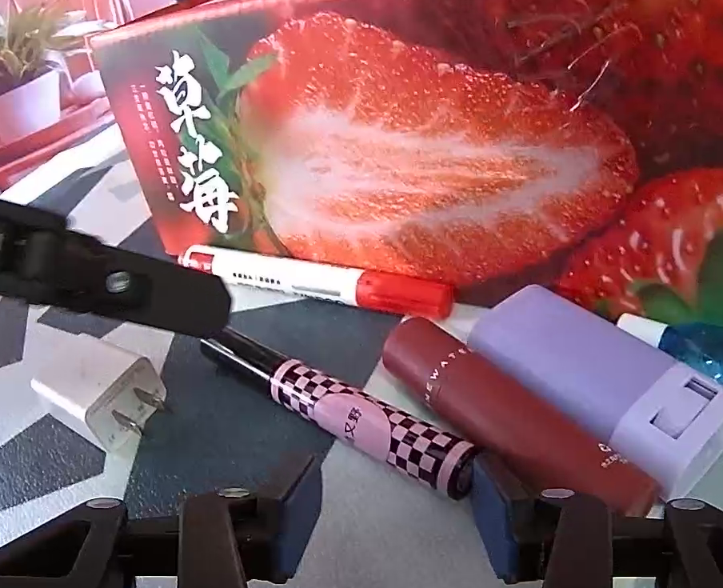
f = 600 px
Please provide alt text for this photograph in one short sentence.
A gripper hovers over assorted small items on a patterned surface in front of a box printed with strawberries.
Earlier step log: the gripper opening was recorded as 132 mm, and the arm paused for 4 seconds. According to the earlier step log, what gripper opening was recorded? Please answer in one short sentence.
The recorded gripper opening was 132 mm.
dist the strawberry box at pixel (465, 127) to the checkered pen at pixel (361, 415), in cm? No need to be exact.
10
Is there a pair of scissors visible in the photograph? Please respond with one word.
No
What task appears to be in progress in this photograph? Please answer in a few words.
Picking up small tabletop items
